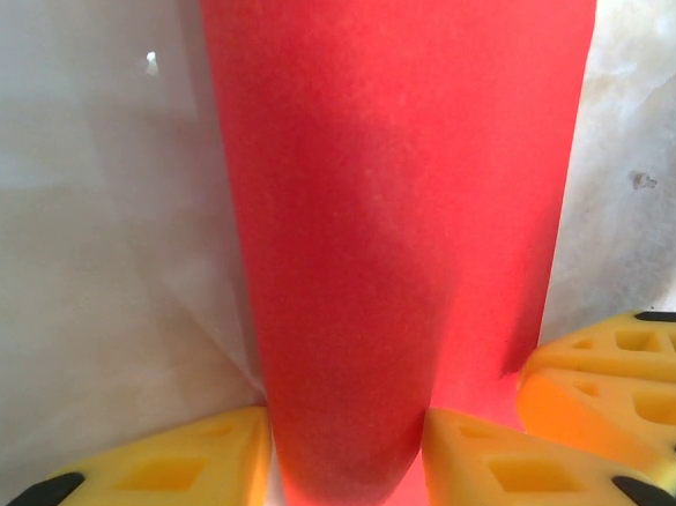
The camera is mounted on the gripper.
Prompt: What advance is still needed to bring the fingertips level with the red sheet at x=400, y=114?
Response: Roughly 0.008 m

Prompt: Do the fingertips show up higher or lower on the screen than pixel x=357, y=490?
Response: Higher

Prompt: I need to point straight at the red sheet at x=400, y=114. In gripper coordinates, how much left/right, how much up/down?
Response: Right 0.009 m, up 0.061 m

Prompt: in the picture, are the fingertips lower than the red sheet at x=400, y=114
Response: Yes

